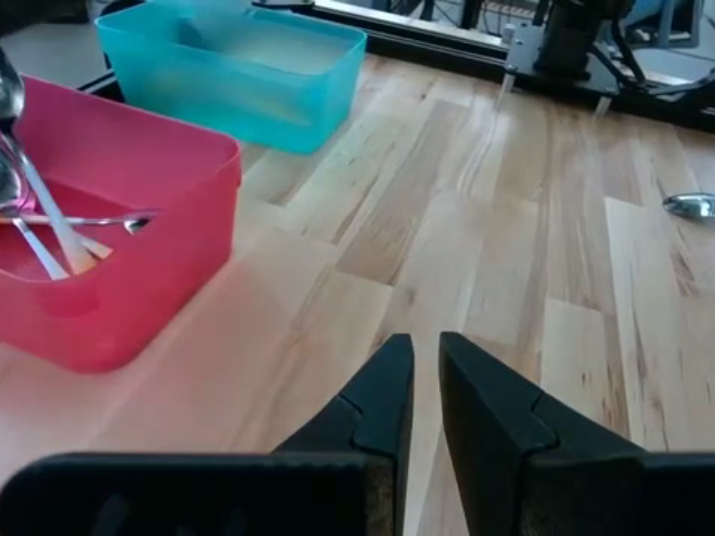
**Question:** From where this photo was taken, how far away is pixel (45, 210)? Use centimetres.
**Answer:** About 27.5 centimetres from the camera.

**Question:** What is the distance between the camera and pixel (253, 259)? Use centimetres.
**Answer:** Pixel (253, 259) sits about 29.0 centimetres away.

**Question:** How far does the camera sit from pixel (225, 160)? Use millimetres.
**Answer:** Somewhere near 267 millimetres.

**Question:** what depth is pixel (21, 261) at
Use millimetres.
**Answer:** 264 millimetres, roughly.

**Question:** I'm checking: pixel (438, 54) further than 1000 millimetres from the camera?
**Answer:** no

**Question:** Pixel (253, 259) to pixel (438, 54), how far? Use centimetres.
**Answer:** Approximately 39.4 centimetres.

